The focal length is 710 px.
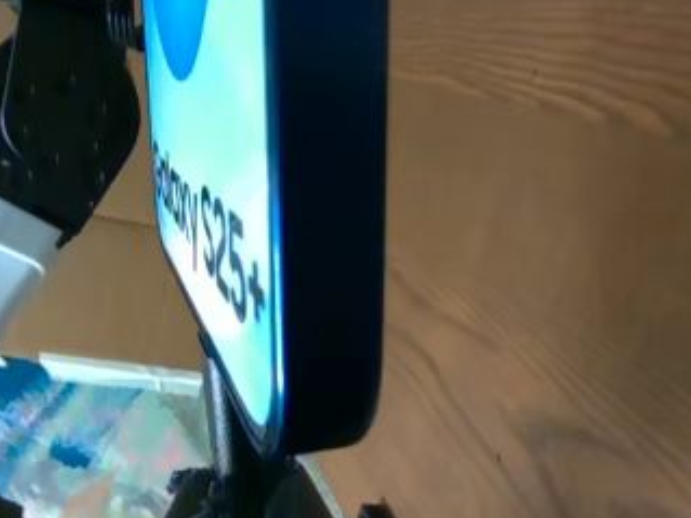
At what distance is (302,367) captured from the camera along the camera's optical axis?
0.213 feet

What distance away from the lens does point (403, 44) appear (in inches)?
31.32

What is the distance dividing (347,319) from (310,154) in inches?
0.61

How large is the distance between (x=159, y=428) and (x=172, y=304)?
0.665 feet

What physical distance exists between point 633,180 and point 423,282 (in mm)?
244

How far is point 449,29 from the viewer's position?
2.327 ft

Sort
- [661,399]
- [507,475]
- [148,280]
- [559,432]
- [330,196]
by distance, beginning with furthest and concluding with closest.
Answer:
[148,280]
[507,475]
[559,432]
[661,399]
[330,196]

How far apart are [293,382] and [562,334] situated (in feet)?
1.513

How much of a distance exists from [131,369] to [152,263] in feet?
0.516

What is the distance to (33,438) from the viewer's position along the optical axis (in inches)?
37.32

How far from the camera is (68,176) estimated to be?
23.3cm

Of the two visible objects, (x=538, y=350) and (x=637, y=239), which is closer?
(x=637, y=239)

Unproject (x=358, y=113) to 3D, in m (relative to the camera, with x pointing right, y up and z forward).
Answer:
(0.001, 0.013, 0.062)

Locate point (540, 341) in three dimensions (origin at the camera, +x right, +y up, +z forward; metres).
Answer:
(0.132, -0.057, 0.519)

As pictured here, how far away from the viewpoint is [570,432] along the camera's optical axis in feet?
1.567

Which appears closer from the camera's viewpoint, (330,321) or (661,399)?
(330,321)

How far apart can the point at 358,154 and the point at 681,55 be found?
448 millimetres

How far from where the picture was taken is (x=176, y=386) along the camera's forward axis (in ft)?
3.160

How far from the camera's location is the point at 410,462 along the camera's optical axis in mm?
643

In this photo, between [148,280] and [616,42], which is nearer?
[616,42]

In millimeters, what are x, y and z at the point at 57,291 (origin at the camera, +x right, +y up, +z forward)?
(-376, -43, 873)

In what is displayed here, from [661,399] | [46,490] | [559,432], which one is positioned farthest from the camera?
[46,490]

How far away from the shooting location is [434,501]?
1.967 feet
